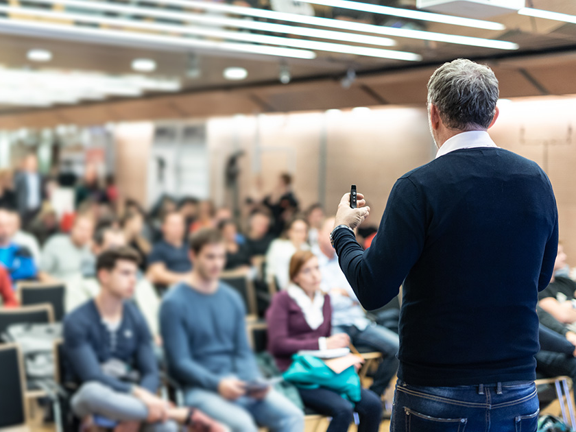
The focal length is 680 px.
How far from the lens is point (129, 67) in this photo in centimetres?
777

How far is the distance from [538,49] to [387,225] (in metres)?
0.85

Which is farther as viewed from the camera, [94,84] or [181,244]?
[94,84]

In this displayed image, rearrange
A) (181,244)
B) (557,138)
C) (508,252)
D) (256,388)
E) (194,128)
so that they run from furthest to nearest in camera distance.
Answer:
(194,128), (181,244), (256,388), (557,138), (508,252)

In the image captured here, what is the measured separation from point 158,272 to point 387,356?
14.3 ft

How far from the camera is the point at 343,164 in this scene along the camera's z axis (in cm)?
230

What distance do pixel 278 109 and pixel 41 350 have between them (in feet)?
8.01

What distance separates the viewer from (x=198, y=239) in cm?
417

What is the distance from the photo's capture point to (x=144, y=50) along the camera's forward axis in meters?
6.54

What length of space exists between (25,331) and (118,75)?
465cm

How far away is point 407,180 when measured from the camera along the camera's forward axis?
4.91 feet

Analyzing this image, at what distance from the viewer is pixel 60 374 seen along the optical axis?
4127mm

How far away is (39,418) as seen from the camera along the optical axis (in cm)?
528

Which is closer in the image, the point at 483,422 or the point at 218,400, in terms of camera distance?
the point at 483,422

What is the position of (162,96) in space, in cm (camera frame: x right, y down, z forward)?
(-191, -182, 1026)

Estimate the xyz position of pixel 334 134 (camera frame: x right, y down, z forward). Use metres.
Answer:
(0.16, -0.28, 2.34)

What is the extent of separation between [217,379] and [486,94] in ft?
8.66

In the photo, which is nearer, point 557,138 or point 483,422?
point 483,422

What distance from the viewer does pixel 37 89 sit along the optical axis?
380 inches

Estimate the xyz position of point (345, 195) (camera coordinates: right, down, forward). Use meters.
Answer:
(0.15, -0.05, 1.77)

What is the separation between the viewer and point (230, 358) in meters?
3.96

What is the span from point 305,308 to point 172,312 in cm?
137

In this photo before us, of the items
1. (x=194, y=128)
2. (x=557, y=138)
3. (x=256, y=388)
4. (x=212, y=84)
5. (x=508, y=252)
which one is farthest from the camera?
(x=194, y=128)
